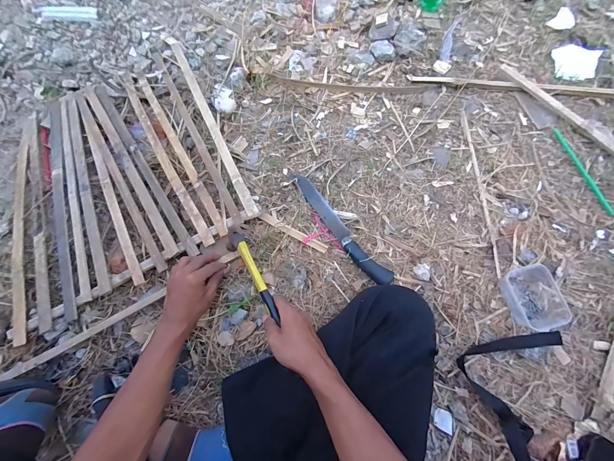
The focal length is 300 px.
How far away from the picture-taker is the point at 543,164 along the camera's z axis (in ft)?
2.10

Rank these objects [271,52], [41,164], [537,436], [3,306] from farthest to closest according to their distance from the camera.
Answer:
[271,52] → [41,164] → [3,306] → [537,436]

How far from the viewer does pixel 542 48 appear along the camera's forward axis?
74.3 cm

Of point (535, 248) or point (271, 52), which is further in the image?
point (271, 52)

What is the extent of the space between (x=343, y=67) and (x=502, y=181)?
460 millimetres

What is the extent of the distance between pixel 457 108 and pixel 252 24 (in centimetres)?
55.7

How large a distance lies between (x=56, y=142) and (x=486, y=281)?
37.17 inches

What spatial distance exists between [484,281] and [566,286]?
0.15 m

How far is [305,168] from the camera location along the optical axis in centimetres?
65.0

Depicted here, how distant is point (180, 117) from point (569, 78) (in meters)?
0.92

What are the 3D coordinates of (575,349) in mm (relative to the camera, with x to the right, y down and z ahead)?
(476, 210, 523)

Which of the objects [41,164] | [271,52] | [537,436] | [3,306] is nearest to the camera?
[537,436]

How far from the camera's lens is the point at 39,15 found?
0.75 m

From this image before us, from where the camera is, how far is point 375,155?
2.159ft

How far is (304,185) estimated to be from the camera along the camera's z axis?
0.63 metres

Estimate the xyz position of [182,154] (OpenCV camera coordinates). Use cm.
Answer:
(-25.7, -15.6, 61.0)

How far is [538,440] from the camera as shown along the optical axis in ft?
1.58

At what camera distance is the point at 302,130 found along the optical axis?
0.69 metres

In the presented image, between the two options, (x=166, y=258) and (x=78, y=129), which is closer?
(x=166, y=258)

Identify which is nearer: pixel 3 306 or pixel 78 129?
pixel 3 306

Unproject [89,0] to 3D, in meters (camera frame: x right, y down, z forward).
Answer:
(-0.567, -0.601, 0.771)

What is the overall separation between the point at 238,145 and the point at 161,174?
7.02 inches

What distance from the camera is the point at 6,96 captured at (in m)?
0.69
